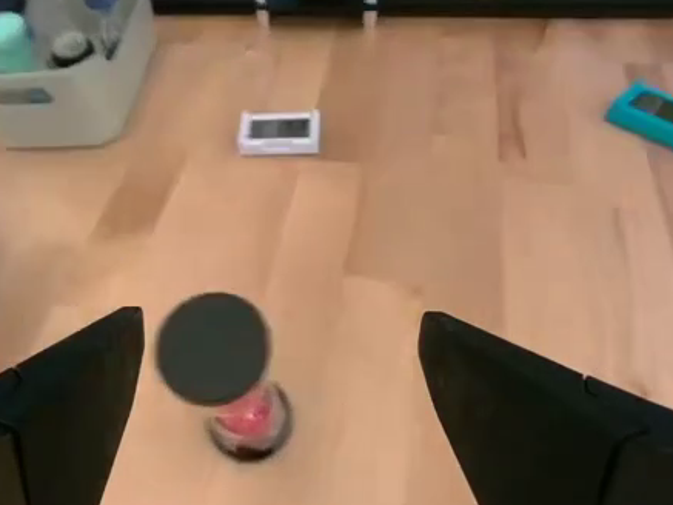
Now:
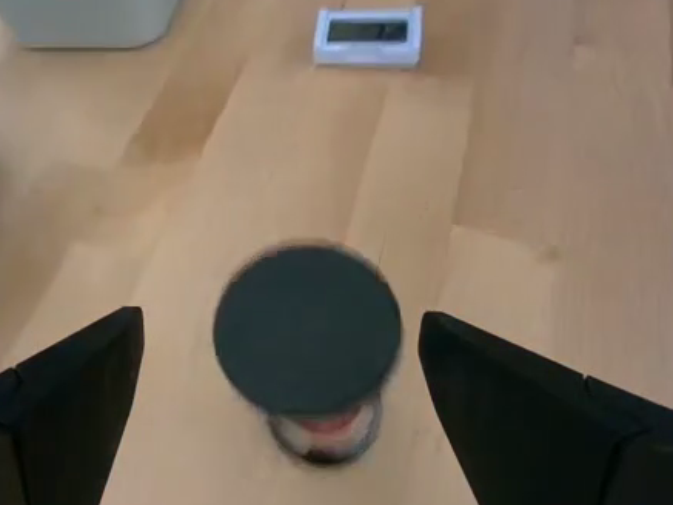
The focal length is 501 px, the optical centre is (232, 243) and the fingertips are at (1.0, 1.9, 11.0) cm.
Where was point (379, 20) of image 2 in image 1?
[288, 120]
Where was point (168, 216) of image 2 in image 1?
[129, 281]
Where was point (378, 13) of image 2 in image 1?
[286, 114]
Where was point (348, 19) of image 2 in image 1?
[265, 120]
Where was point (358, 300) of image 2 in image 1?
[246, 327]
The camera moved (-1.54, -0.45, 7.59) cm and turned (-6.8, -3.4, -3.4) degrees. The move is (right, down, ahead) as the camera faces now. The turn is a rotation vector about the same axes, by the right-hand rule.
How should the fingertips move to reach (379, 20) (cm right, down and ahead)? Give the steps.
Match in image 1: (288, 120)
Lens distortion: small
Without the rotation = (288, 120) rotated by (6.8, 3.4, 3.4) degrees = (330, 58)
Shift in x = 330 − 379 = -49 px
Pixels from centre = 330 − 232 = 98 px
Depth = (focal length × move right − pixels from centre × move ahead) / shift = (501 × (-1.54) − 98 × 7.59) / (-49) = (-771.54 − 743.82) / (-49) = -1515.36 / (-49) = 30.9 cm
Right of the camera = (x − centre x) × depth / focal length = (379 − 232) × 30.9 / 501 = 9.1 cm
Down from the camera = (y − centre y) × depth / focal length = (20 − 243) × 30.9 / 501 = -13.8 cm
From the fingertips = (right, down, depth) − fingertips = (9.1, -13.8, 30.9) − (1.0, 1.9, 11.0) = (8.1, -15.7, 19.9) cm
If I closed now, would that point be between the fingertips? no
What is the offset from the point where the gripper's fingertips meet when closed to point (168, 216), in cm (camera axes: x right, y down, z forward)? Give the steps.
Match in image 1: (129, 281)
Lens distortion: small
Without the rotation = (129, 281) rotated by (6.8, 3.4, 3.4) degrees = (159, 216)
Shift in x = 159 − 168 = -9 px, too small to triangulate
Depth ≈ 27.1 cm
Right of the camera = (x − centre x) × depth / focal length = (168 − 232) × 27.1 / 501 = -3.5 cm
Down from the camera = (y − centre y) × depth / focal length = (216 − 243) × 27.1 / 501 = -1.5 cm
From the fingertips = (right, down, depth) − fingertips = (-3.5, -1.5, 27.1) − (1.0, 1.9, 11.0) = (-4.5, -3.4, 16.1) cm
If I closed now, would that point be between the fingertips? no
